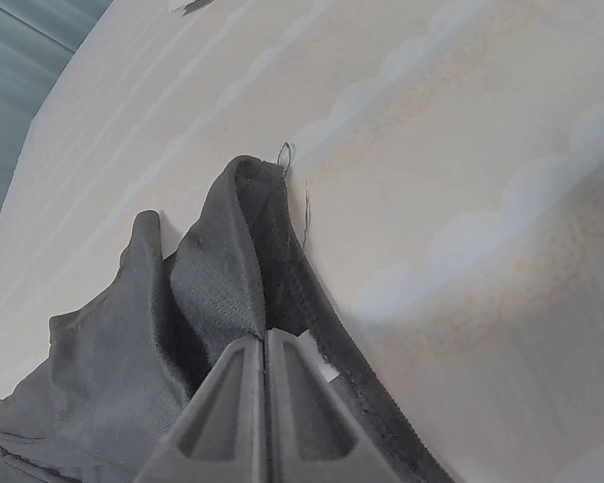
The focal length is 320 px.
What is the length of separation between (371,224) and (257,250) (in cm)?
4.5

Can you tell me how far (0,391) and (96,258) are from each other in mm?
412

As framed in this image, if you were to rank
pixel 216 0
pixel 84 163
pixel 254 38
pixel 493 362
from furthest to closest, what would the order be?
1. pixel 84 163
2. pixel 216 0
3. pixel 254 38
4. pixel 493 362

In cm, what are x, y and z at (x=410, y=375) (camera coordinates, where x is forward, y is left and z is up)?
(9.7, -3.4, -4.2)

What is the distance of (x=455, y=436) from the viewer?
0.09 metres

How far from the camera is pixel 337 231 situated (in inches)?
4.87

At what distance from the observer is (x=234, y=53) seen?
0.20 meters

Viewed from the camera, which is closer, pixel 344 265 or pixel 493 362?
pixel 493 362

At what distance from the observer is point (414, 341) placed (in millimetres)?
99

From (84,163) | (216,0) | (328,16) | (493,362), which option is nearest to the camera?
(493,362)

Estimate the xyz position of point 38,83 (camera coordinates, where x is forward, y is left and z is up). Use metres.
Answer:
(1.199, 1.406, 0.789)

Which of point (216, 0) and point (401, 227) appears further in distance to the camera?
point (216, 0)

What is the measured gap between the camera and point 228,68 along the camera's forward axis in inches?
7.69

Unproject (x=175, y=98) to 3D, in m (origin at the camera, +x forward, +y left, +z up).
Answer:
(0.227, 0.102, 0.114)

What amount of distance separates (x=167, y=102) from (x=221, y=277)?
187mm

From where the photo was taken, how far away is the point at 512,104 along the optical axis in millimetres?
94

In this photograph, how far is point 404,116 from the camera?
0.384 feet

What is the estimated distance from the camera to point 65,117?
20.67 inches

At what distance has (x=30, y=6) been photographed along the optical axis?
0.86 meters

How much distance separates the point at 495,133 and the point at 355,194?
0.180 ft

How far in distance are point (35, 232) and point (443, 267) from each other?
0.55 metres

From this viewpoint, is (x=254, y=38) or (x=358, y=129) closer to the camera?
(x=358, y=129)

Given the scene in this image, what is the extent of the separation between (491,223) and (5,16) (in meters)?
1.91
